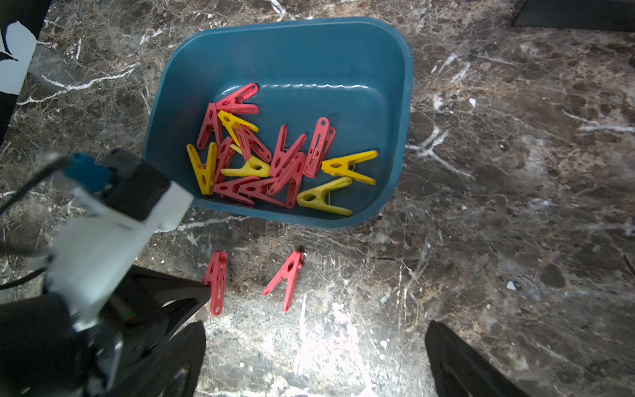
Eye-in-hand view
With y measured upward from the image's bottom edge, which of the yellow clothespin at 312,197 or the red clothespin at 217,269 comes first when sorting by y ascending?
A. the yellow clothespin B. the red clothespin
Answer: B.
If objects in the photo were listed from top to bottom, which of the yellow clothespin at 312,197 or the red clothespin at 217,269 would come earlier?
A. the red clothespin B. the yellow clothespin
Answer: B.
